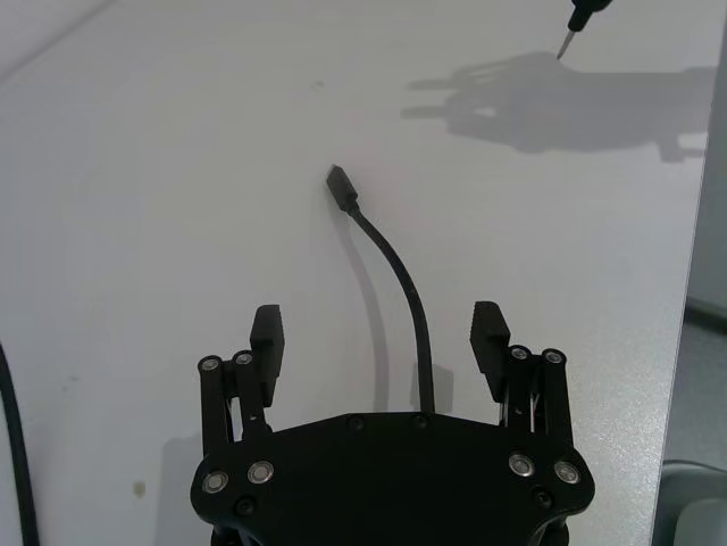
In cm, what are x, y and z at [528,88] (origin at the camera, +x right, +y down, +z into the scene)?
(11.1, -12.4, 29.5)

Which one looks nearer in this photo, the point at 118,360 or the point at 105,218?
the point at 118,360

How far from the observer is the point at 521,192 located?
0.238 metres

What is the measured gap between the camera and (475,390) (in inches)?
6.90

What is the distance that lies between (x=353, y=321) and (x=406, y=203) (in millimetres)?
76

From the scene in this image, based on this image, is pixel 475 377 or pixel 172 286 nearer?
pixel 475 377

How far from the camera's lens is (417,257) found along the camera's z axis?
0.215 m

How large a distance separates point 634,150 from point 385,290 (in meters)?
0.169

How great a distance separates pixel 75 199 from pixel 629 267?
29.6 cm

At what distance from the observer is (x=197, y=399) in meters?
0.180

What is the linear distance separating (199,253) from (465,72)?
0.727ft

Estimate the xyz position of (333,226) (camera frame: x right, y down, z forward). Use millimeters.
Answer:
(-15, -25, 231)

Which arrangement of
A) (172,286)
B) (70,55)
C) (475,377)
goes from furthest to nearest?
(70,55) → (172,286) → (475,377)

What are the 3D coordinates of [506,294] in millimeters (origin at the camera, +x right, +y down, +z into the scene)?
(64, 9, 201)

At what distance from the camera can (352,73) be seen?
1.049 ft

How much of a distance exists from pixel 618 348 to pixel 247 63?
309 millimetres

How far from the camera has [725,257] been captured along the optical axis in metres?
0.759

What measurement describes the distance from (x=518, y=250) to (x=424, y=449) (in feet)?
0.449

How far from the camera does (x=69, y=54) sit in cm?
35.8

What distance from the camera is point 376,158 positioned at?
0.261m

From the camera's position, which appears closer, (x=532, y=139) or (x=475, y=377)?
(x=475, y=377)

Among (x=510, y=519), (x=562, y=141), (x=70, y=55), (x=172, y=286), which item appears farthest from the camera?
(x=70, y=55)

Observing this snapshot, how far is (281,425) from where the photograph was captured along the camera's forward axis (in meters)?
0.171
